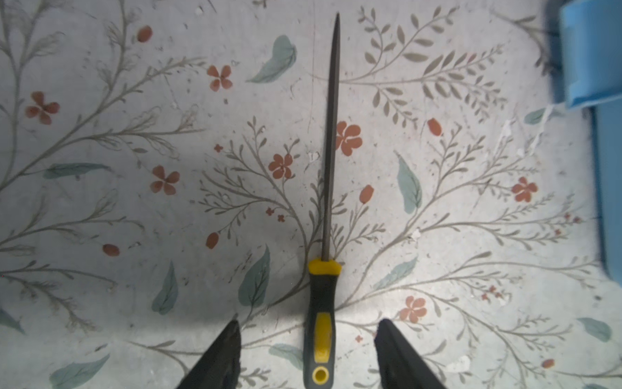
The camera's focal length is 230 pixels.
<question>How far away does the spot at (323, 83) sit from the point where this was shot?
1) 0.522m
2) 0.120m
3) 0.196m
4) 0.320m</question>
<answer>2)</answer>
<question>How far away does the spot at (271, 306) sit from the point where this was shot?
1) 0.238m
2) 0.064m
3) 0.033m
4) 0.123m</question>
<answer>4)</answer>
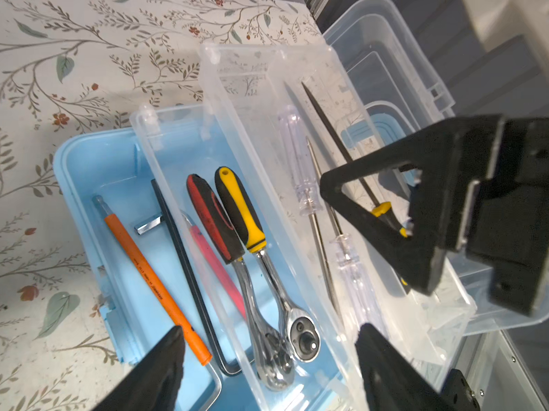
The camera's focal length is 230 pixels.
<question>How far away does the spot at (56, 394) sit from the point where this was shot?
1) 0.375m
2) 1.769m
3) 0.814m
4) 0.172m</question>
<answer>4)</answer>
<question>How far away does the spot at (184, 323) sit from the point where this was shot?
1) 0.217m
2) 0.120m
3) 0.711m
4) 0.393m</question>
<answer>1)</answer>
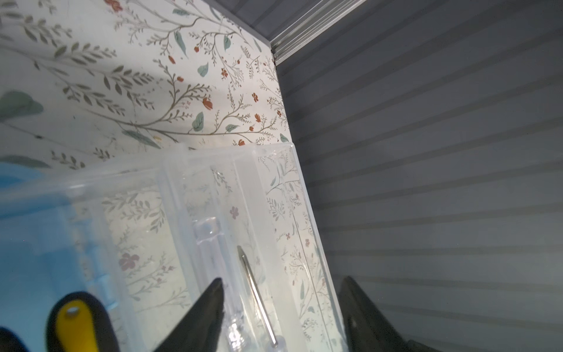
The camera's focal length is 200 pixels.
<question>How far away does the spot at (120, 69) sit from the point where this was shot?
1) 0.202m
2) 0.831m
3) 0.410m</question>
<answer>1)</answer>
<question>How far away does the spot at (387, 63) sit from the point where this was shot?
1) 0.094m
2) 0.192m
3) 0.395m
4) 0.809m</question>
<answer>3)</answer>
